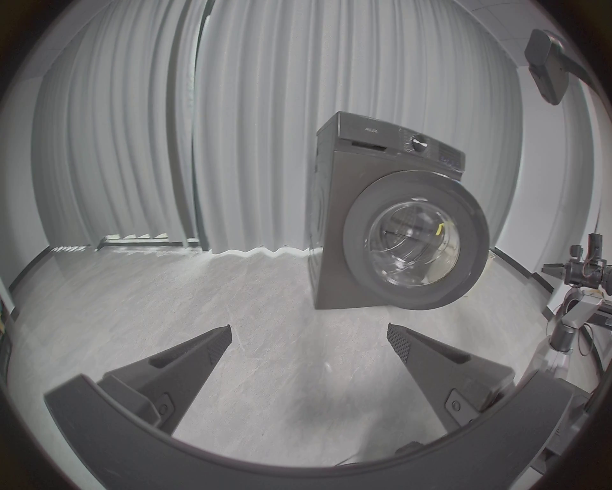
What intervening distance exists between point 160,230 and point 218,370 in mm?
1308

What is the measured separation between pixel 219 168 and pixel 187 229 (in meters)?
0.549

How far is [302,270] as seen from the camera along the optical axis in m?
1.107

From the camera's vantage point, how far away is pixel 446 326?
2.251 feet

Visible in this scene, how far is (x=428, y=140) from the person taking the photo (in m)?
0.444

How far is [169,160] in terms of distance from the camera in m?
0.808

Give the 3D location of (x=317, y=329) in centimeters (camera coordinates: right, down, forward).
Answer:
(5.6, 39.0, 70.8)

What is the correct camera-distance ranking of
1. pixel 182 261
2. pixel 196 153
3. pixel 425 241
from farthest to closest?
1. pixel 182 261
2. pixel 196 153
3. pixel 425 241

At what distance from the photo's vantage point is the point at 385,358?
57.4 cm

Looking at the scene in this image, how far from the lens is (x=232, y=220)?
1093 mm

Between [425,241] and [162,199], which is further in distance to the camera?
[162,199]

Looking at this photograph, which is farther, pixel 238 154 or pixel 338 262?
pixel 238 154

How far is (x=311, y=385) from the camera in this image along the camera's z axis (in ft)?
1.589

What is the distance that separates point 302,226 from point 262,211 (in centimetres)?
29.7

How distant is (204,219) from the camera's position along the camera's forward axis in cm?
102.6

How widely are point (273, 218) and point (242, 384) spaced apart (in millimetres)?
943

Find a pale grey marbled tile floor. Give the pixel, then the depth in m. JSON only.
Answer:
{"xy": [192, 288], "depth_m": 0.857}

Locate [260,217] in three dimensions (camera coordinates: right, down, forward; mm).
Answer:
(-309, -190, 1122)
